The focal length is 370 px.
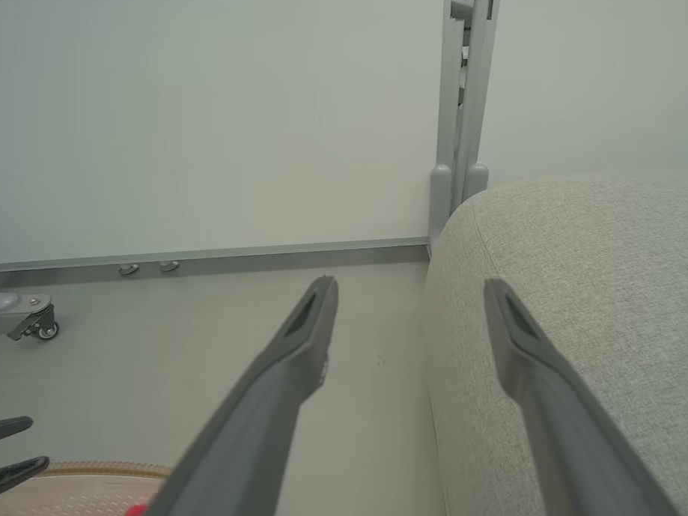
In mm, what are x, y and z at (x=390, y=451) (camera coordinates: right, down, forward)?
(62, 253, 472)

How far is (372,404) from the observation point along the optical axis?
0.530 metres

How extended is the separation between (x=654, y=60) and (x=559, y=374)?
0.689m

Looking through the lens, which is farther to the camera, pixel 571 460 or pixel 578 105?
pixel 578 105

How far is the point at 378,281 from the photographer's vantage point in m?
0.737

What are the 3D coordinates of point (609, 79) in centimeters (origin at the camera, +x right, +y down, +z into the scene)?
(41.4, -28.3, 51.4)

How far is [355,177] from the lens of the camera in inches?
25.40

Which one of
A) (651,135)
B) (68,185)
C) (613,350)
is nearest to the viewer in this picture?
(613,350)

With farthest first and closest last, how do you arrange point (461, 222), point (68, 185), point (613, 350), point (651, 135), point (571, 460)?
point (68, 185) → point (651, 135) → point (461, 222) → point (613, 350) → point (571, 460)

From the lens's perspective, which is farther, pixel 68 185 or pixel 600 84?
pixel 68 185

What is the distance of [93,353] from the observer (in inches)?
26.43

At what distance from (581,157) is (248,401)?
710 millimetres

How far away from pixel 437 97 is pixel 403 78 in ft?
0.203

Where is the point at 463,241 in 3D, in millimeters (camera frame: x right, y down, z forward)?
(112, -15, 330)

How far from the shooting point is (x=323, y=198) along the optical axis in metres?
0.673

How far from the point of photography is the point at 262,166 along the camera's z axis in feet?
2.101

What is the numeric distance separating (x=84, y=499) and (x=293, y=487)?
0.210 meters

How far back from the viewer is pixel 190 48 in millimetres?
537

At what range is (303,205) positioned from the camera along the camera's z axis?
2.247 ft

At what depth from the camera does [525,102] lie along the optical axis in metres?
0.547

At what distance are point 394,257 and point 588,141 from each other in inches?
16.75

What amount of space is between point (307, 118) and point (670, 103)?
59.9 cm

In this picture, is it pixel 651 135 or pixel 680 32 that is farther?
pixel 651 135
